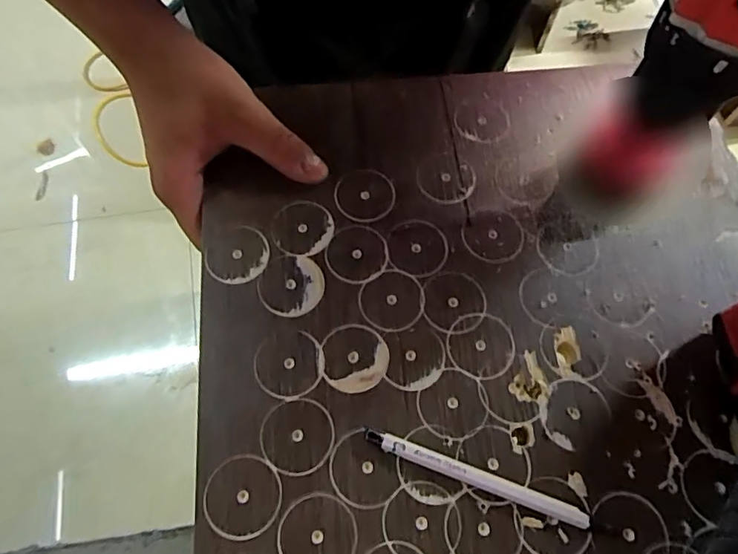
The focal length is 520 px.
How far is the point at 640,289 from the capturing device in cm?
28.1

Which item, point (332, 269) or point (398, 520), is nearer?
point (398, 520)

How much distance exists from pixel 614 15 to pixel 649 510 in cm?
181.9

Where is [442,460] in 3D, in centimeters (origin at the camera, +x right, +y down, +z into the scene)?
(3.3, 8.4, 23.7)

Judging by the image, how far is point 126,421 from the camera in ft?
3.48

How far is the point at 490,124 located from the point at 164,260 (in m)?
1.07

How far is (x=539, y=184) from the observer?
30.7cm

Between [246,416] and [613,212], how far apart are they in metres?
0.23

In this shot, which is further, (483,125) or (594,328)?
(483,125)

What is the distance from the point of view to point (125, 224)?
1211mm

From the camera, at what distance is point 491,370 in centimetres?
26.3

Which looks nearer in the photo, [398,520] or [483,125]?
[398,520]

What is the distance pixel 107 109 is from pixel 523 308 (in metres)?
1.07

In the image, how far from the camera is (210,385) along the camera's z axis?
255 millimetres

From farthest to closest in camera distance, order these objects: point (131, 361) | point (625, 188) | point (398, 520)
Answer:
point (131, 361) → point (625, 188) → point (398, 520)

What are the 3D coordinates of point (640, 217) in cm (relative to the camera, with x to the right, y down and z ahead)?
(15.6, -3.4, 29.9)

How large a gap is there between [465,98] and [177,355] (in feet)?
3.37

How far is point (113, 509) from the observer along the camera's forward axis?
1.00 meters

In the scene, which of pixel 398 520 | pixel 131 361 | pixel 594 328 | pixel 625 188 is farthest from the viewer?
pixel 131 361

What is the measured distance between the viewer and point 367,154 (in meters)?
0.32

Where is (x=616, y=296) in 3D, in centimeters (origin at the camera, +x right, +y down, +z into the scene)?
(13.4, 1.1, 28.0)

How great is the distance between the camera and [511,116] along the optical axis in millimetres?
328

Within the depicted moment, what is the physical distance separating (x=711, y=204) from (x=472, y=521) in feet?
0.75
